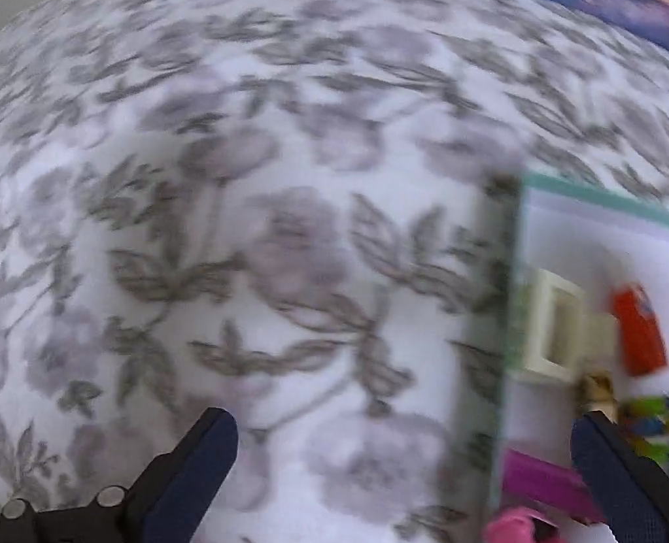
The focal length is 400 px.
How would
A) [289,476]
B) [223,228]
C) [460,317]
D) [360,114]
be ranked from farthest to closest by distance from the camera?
[360,114]
[223,228]
[460,317]
[289,476]

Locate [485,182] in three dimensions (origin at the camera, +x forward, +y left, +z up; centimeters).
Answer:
(22.7, -9.0, 5.5)

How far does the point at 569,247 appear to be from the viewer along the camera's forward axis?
0.206 metres

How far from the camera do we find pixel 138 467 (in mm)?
181

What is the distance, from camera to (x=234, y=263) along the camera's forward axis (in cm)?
21.9

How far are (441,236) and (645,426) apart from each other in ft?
0.483

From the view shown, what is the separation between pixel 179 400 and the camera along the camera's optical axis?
194 mm

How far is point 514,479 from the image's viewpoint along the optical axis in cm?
15.3

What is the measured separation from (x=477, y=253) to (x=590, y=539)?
0.575ft

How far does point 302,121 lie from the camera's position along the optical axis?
252 millimetres

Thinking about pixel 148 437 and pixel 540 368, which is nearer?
pixel 540 368

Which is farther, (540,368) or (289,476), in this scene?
(289,476)

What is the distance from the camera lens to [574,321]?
0.552ft

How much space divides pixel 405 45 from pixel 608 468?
0.978 feet

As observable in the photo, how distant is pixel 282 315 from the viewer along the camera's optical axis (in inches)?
8.14

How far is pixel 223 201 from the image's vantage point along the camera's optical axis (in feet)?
0.769

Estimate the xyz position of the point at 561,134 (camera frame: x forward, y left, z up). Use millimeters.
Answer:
(239, -156, 100)

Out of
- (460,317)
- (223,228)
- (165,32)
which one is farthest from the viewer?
(165,32)

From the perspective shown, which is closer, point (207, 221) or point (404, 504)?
point (404, 504)

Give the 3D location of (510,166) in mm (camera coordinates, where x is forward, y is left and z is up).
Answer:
(229, -108, 68)

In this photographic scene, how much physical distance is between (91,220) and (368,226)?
0.617ft

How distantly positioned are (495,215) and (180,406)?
205mm

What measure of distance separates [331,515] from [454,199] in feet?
0.604
